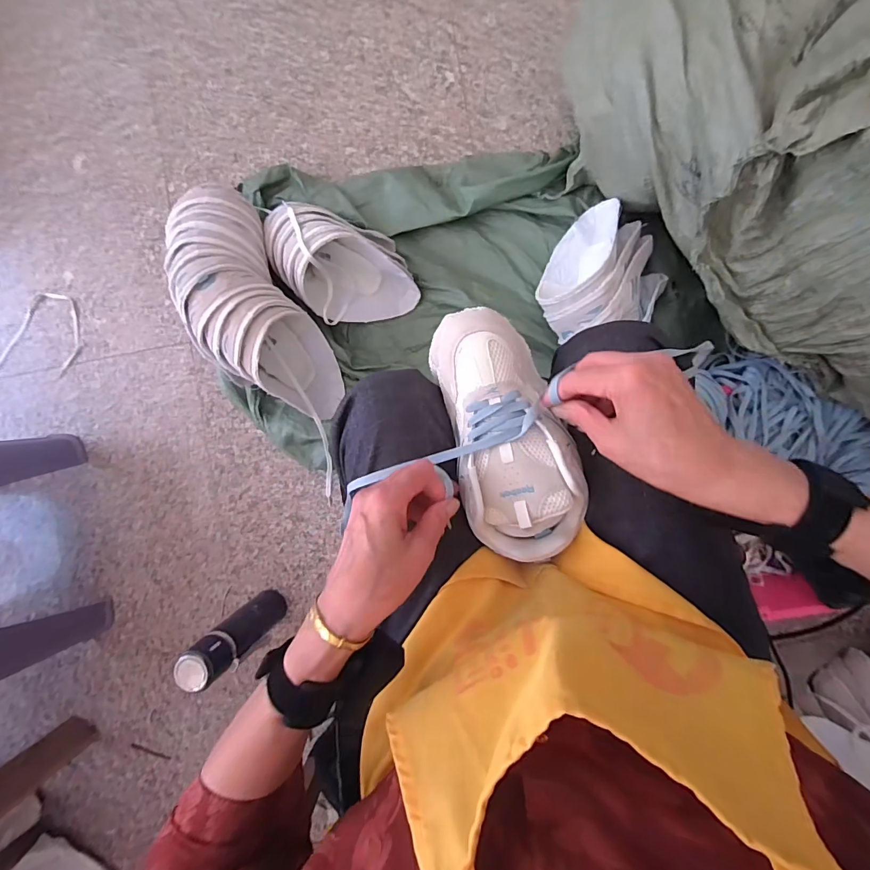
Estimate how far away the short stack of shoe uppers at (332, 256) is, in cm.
73.9
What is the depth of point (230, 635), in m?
0.681
